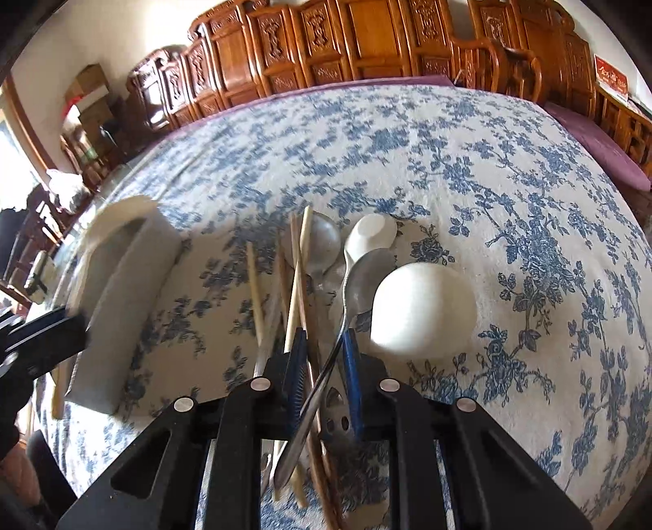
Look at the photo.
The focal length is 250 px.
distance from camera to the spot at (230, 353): 152 mm
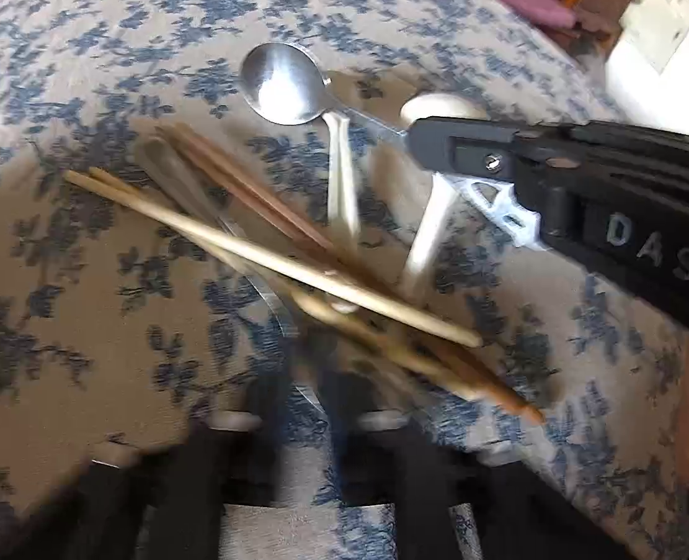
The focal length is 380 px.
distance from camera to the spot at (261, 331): 134 mm
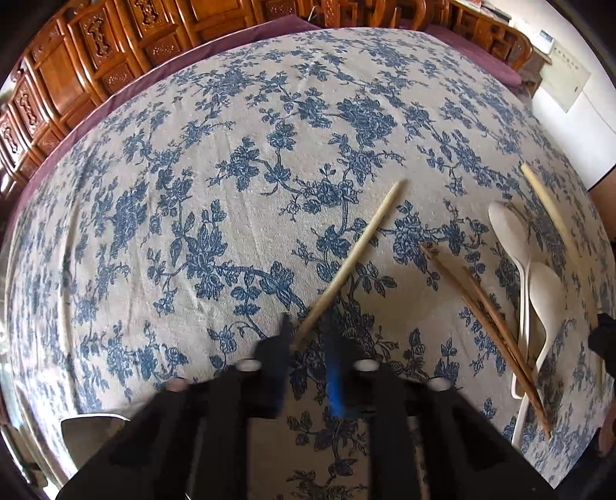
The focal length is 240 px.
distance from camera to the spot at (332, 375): 78 mm
